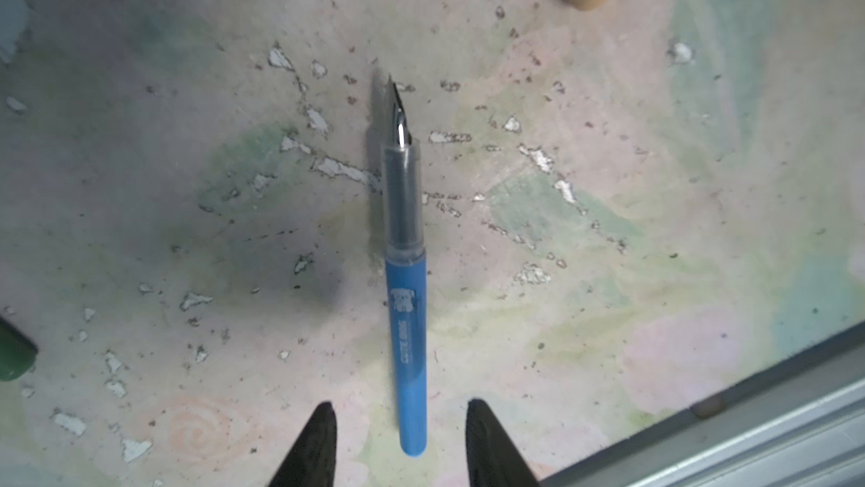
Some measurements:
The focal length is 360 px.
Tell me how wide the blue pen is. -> Roughly 1.1 cm.
